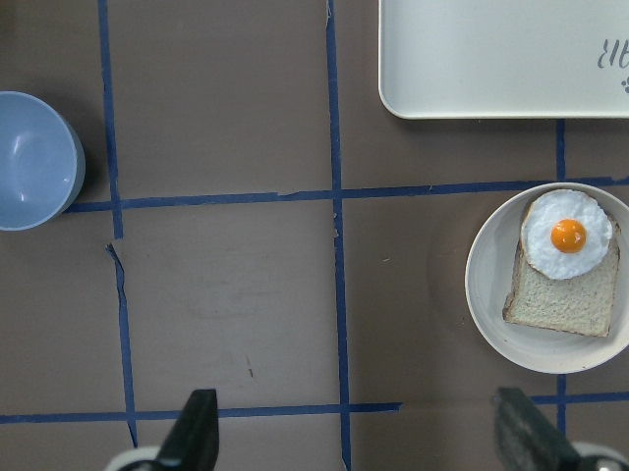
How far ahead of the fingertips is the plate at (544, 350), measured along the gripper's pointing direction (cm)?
32.0 centimetres from the fingertips.
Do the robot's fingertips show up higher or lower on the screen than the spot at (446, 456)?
The robot's fingertips are higher in the frame.
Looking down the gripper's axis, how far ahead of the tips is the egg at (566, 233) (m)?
Roughly 0.299 metres ahead of the tips.
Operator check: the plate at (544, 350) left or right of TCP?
My answer: right.
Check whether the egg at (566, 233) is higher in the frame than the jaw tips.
Yes.
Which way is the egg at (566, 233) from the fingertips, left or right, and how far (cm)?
Roughly 23.8 centimetres right for the egg at (566, 233).
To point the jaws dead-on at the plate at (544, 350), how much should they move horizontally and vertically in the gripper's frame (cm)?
You'd move 23.3 centimetres right and 10.0 centimetres down.
